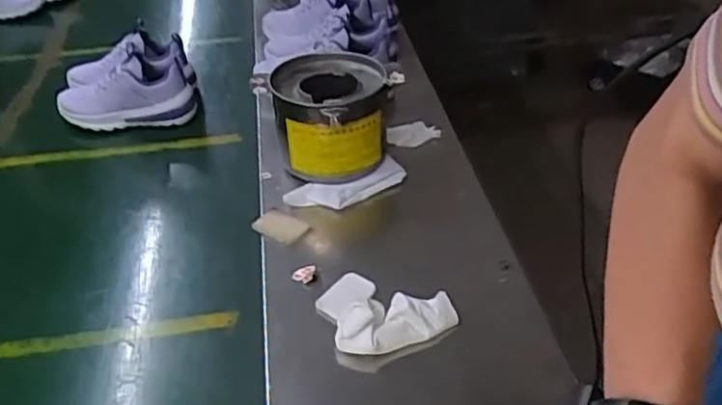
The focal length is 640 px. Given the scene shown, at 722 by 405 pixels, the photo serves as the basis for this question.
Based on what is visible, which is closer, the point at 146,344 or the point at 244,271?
the point at 146,344

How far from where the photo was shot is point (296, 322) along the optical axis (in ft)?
2.018

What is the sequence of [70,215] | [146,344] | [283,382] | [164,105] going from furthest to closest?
[164,105] > [70,215] > [146,344] > [283,382]

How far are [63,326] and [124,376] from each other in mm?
105

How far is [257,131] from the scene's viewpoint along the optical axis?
918 mm

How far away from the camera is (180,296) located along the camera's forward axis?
2.279ft

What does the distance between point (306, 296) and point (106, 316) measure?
20.9 centimetres

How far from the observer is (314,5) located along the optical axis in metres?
1.062

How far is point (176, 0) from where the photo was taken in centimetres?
137.2

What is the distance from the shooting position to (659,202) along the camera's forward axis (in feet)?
1.113

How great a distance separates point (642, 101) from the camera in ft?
6.872

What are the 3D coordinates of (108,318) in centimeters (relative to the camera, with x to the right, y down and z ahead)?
(-25.9, 11.9, 65.5)

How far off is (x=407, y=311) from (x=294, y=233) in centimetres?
17.7

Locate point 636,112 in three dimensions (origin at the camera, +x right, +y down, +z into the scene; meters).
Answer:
(0.898, -0.294, 2.084)

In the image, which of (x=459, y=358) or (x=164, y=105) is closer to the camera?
(x=459, y=358)

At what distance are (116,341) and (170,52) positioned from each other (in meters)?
0.488

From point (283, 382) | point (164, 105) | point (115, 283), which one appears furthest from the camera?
point (164, 105)

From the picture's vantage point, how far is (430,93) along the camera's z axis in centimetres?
141.5

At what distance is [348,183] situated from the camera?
0.762 m

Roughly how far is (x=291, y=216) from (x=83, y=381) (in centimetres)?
26.8

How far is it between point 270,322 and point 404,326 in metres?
0.129

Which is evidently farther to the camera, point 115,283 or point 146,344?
point 115,283

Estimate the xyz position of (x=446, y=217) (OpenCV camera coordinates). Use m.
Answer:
(0.100, 0.018, 0.751)
